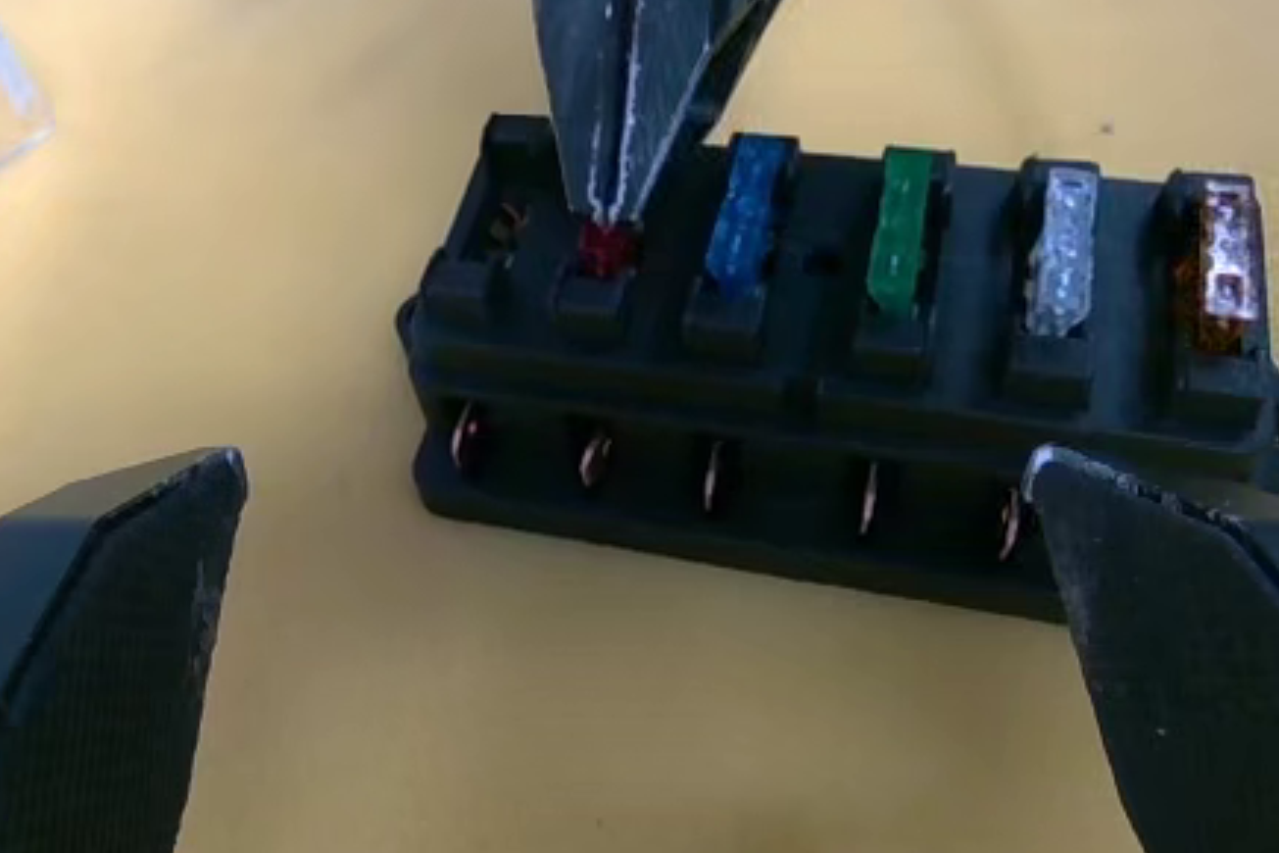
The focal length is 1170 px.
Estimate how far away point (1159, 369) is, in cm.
11.9
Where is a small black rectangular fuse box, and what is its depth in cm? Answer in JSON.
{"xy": [804, 380], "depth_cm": 12.4}
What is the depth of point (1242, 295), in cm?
11.5
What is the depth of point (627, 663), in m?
0.136
